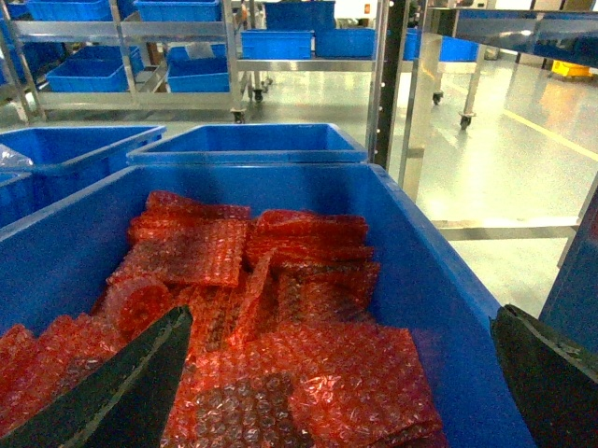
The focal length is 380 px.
<question>Find the real distance, not the image one, between pixel (269, 269) and pixel (153, 285). Tell me briefly.</question>
<answer>0.123m or so.</answer>
<question>What's the as-the-crow-flies distance from pixel (368, 189) to pixel (405, 202)? Tell me briefly.</question>
<answer>I'd say 0.128m.</answer>
<question>Could you estimate how far pixel (269, 269) is from the camera? Tell me briefly.</question>
<answer>Close to 0.405m.</answer>
<question>Is it pixel (177, 204) or pixel (153, 285) that's farther from the camera? Tell me briefly.</question>
<answer>Pixel (177, 204) sits farther back.</answer>
<question>Give me the direct distance from pixel (394, 85) to pixel (451, 258). Tell me briefly.</question>
<answer>I get 0.579m.</answer>
<question>is the camera less than 1.5m away from pixel (394, 85)</question>
<answer>Yes.</answer>
<question>Need depth of pixel (405, 202) from the camera. Tell me briefly.</question>
<answer>It's 0.363m away.</answer>
